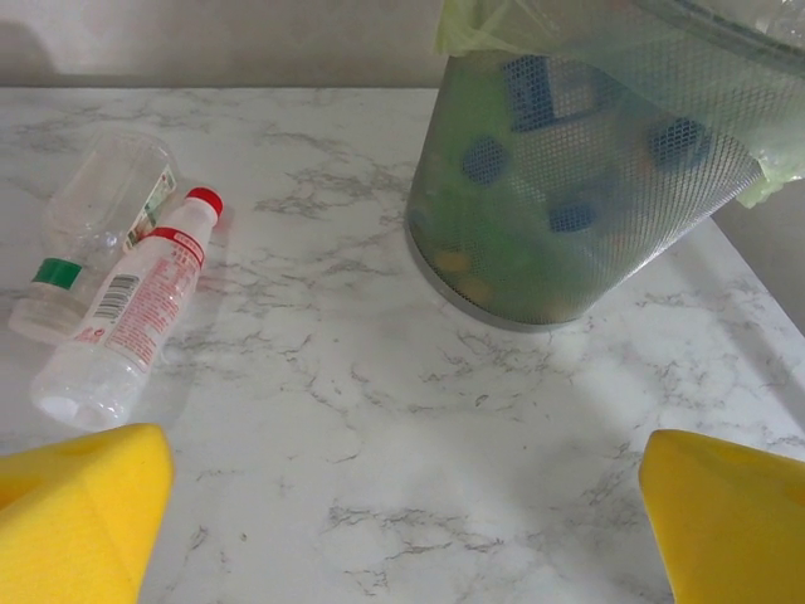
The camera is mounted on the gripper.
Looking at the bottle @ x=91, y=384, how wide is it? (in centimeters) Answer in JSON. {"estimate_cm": 5.3}
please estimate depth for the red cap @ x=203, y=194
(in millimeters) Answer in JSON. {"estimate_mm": 401}
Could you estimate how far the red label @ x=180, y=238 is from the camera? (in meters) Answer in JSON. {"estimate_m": 0.358}
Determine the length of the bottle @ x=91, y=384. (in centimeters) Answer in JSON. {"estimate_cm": 20.0}
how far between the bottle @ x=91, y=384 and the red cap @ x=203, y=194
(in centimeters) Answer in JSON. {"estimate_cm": 18.2}
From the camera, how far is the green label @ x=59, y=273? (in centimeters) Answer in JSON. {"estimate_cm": 32.1}
